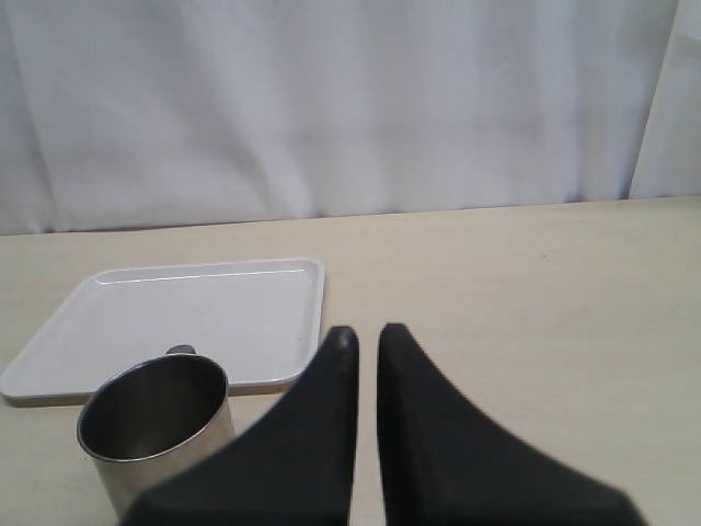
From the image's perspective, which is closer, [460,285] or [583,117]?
[460,285]

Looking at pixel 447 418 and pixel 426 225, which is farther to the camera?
pixel 426 225

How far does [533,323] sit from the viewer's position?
1.627 feet

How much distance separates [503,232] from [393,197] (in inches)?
5.95

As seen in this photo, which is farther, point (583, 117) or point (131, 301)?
point (583, 117)

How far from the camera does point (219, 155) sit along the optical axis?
2.281ft

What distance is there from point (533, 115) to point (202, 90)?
0.404m

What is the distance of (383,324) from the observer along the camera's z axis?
509 millimetres

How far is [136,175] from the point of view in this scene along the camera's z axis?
712mm

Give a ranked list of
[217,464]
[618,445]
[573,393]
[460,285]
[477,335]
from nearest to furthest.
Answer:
[217,464]
[618,445]
[573,393]
[477,335]
[460,285]

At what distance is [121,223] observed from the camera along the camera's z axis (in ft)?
2.460

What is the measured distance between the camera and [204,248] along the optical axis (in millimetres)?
685

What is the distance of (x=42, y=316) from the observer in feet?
1.862

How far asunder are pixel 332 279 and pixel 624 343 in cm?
28.6

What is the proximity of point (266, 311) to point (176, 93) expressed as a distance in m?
0.301

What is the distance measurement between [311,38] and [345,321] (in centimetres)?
32.8

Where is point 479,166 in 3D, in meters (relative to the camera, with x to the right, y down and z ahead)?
(0.168, -0.097, 0.700)

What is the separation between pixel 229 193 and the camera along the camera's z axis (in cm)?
72.4

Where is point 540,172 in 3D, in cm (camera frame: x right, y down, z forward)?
(24.8, -8.9, 70.5)

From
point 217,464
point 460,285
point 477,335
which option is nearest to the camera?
point 217,464

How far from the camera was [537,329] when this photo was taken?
1.604 ft

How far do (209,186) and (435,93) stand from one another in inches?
12.41

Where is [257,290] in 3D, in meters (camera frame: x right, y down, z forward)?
(-0.098, 0.053, 0.578)
